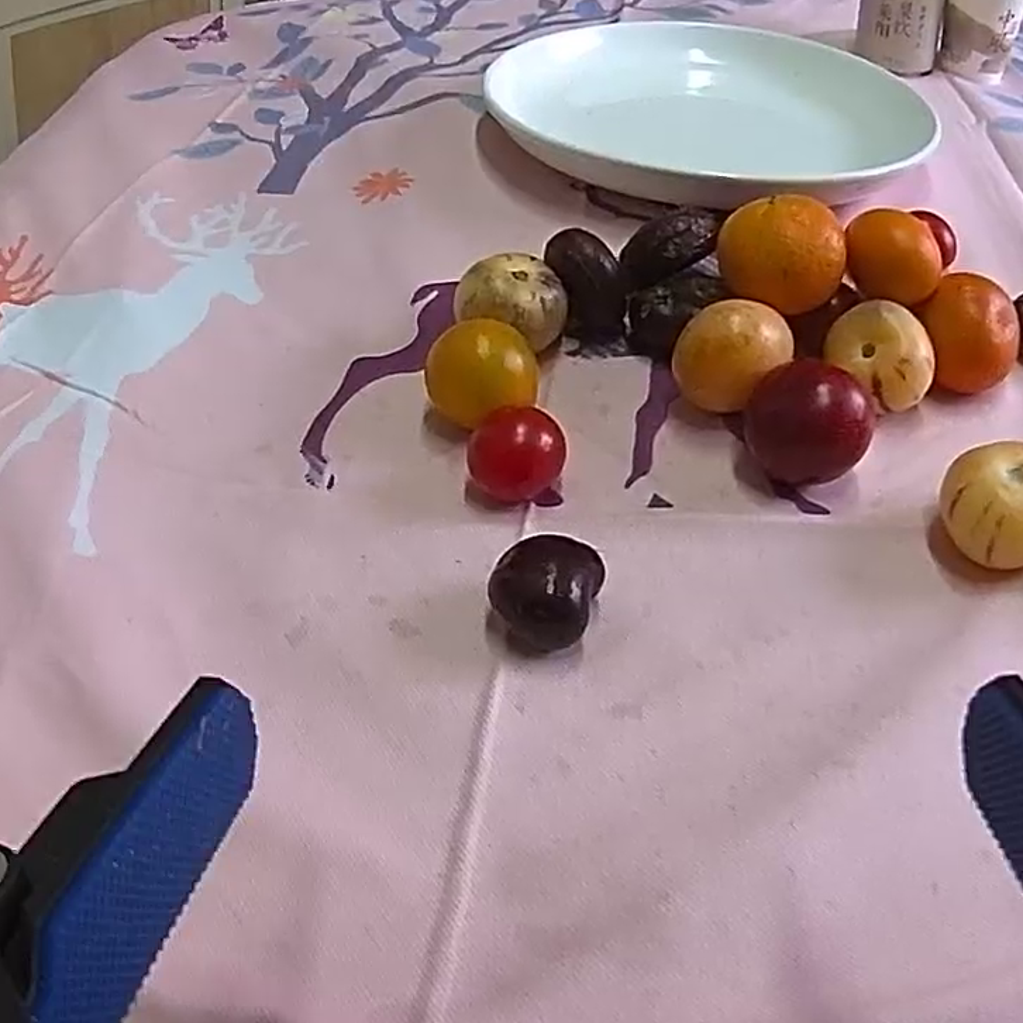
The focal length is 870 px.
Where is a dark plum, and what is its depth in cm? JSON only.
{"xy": [547, 592], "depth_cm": 22.4}
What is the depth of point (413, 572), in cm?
25.2
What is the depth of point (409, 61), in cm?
56.7
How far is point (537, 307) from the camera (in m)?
0.31
